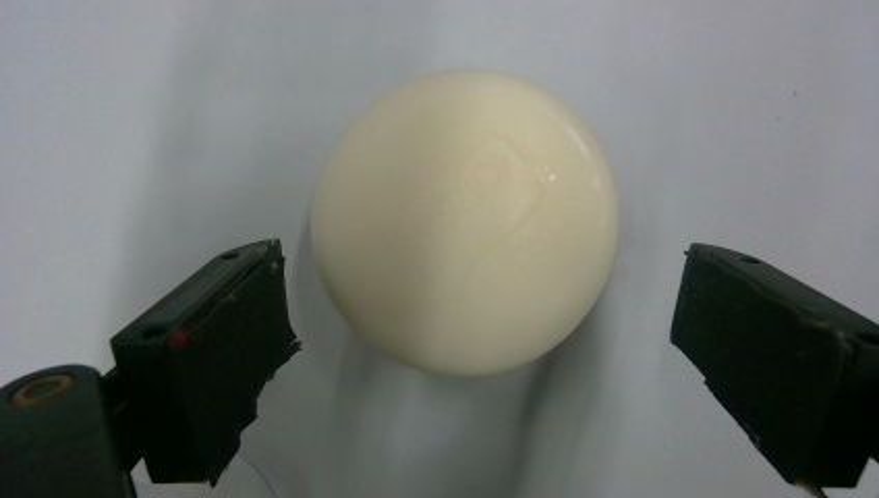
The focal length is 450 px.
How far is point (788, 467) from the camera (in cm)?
6.7
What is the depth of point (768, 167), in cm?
12.6
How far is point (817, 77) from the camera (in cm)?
12.6
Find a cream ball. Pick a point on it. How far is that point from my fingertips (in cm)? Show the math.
Where the fingertips would meet: at (478, 279), depth ≈ 11.4 cm
Cream ball: at (465, 206), depth ≈ 9.0 cm
Forward = object depth - fingertip depth = 9.0 - 11.4 = -2.4 cm
Right of the fingertips ≈ -0.4 cm
Down from the fingertips ≈ -1.6 cm
Distance = √(forward² + right² + down²) = √((-2.4)² + (-0.4)² + (-1.6)²) = 2.9 cm
